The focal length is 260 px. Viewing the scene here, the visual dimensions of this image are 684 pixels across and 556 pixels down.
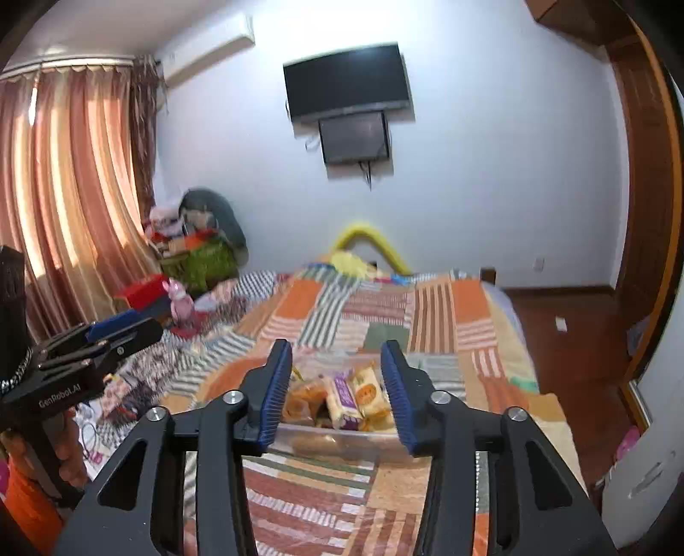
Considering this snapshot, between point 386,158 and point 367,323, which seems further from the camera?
point 386,158

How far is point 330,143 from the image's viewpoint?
4.566 ft

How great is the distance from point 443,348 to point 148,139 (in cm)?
244.7

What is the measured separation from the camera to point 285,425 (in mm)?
295

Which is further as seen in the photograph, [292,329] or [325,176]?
[325,176]

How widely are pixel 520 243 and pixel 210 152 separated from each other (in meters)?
2.279

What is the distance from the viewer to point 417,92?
1188mm

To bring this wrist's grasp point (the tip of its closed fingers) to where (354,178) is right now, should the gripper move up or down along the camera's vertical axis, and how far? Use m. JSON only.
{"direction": "up", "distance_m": 0.680}

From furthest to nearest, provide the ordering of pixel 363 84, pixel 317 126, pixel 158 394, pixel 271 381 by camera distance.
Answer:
pixel 317 126
pixel 363 84
pixel 158 394
pixel 271 381

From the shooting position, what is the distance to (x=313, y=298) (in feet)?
2.753

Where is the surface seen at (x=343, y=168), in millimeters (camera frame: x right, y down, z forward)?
(53, -710, 1516)

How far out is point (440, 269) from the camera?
1648 mm

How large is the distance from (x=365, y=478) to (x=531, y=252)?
1786 mm

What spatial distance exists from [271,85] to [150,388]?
1805 mm

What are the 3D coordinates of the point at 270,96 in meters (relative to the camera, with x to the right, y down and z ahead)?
(-0.421, -1.238, 1.384)

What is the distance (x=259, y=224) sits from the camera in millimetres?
1813

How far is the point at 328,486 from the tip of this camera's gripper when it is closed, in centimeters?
25.1

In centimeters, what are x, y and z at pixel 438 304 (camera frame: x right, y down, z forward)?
(29.8, 5.9, 71.6)

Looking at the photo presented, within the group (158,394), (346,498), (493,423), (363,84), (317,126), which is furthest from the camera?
(317,126)

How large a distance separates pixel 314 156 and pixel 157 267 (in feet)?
4.408

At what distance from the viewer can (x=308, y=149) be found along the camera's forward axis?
1.506 metres

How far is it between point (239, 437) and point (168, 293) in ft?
4.079

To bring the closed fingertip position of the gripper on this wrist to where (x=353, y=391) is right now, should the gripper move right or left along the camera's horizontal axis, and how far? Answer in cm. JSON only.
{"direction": "right", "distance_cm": 2.4}

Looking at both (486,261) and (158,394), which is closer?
(158,394)

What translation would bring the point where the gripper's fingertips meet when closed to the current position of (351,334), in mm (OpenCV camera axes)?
(42, 95, 548)

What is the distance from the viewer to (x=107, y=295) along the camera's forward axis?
1.246 metres

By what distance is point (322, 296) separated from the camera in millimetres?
847
